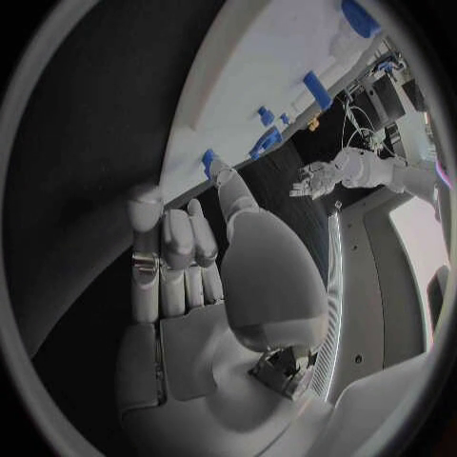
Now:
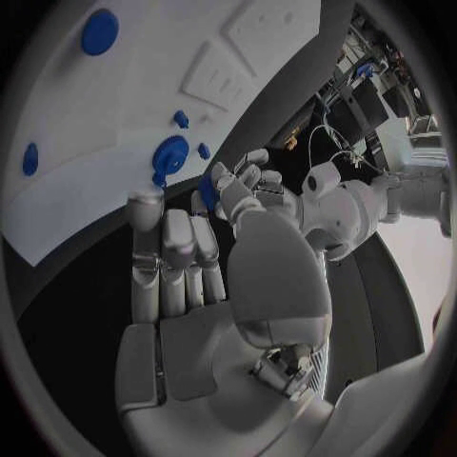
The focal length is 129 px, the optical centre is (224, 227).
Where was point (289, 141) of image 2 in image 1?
[311, 122]
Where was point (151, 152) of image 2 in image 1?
[259, 137]
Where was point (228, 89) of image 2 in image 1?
[304, 105]
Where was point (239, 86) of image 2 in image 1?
[308, 102]
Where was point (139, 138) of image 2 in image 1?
[263, 128]
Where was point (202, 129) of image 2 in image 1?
[281, 125]
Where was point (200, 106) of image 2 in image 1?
[289, 113]
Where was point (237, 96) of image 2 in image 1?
[304, 107]
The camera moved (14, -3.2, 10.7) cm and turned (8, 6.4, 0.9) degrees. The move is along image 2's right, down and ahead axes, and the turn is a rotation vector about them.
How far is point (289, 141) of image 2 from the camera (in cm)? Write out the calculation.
Match in image 1: (311, 122)
Lens distortion: too large to triangulate
Depth by eye ≈ 150.4 cm
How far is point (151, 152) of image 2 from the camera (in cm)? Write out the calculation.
Match in image 1: (259, 137)
Lens distortion: too large to triangulate
Depth by eye ≈ 14.7 cm
